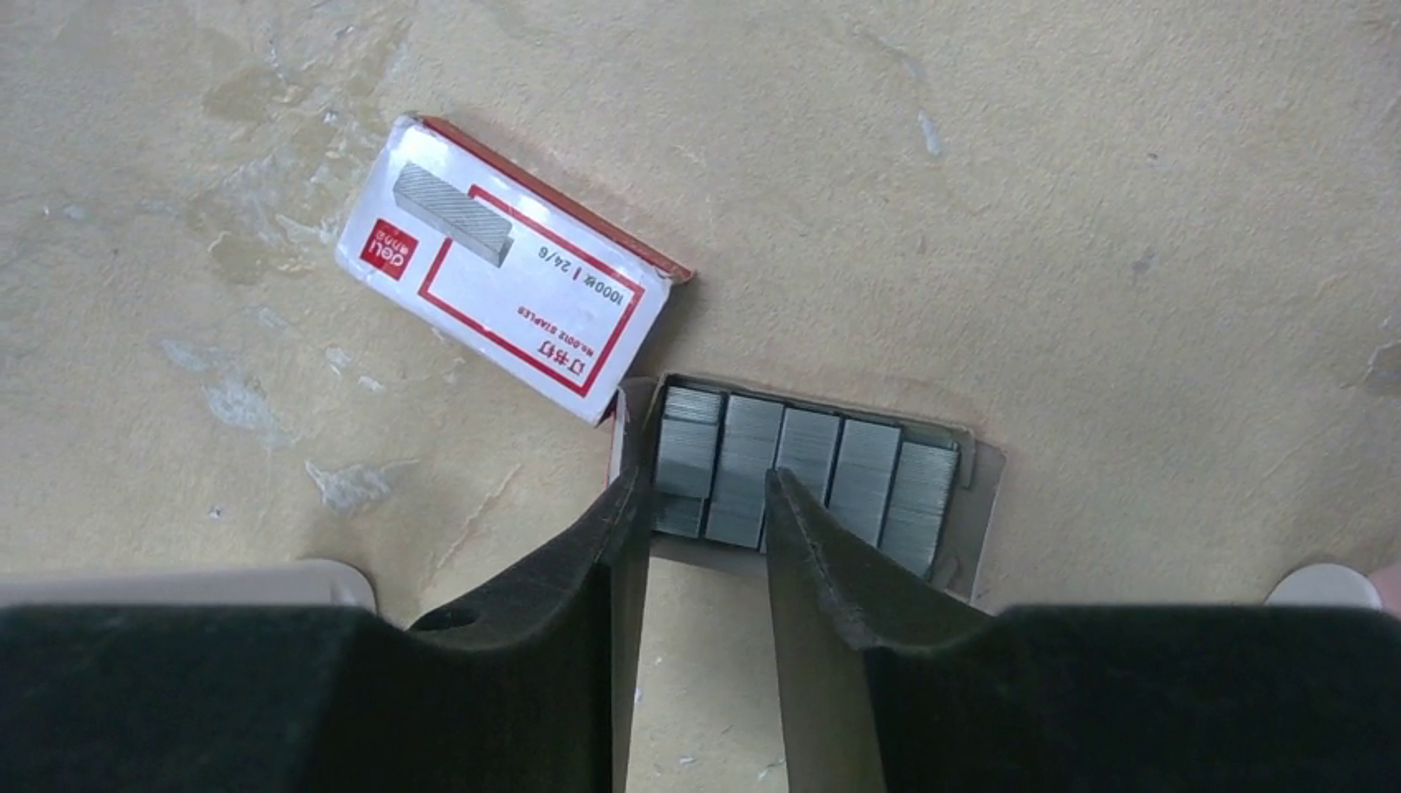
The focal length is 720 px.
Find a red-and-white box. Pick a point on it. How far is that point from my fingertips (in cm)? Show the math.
Where the fingertips would meet: at (706, 481), depth ≈ 15.0 cm
Red-and-white box: at (470, 240), depth ≈ 15.1 cm
Ahead = object depth − fingertip depth = 15.1 − 15.0 = 0.1 cm
Right of the fingertips ≈ -5.0 cm
Down from the fingertips ≈ -5.1 cm
Straight-line distance = √(ahead² + right² + down²) = √(0.1² + (-5.0)² + (-5.1)²) = 7.1 cm
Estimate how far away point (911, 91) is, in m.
0.151
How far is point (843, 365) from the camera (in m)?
0.162
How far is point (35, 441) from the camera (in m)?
0.189
